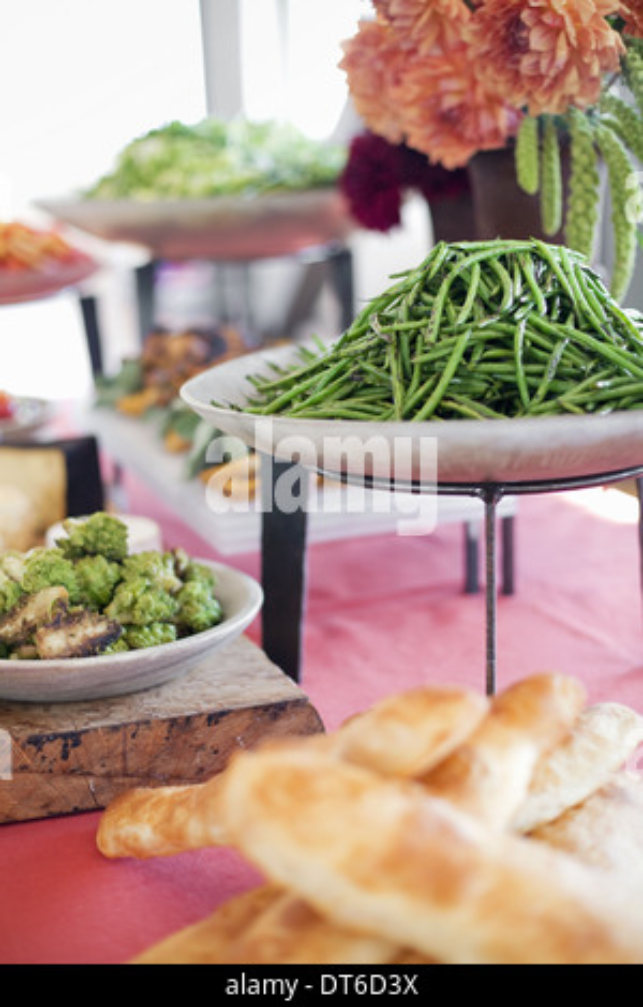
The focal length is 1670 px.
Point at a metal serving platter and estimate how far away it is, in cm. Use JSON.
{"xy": [213, 223], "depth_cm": 225.4}
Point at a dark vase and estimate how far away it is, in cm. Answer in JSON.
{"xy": [504, 200], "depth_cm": 155.1}
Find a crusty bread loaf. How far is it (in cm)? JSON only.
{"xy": [359, 738], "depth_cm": 97.8}
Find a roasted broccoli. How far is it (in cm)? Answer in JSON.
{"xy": [76, 635], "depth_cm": 125.1}
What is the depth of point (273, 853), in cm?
93.6
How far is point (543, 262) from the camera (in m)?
1.22
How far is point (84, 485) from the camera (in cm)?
171.2
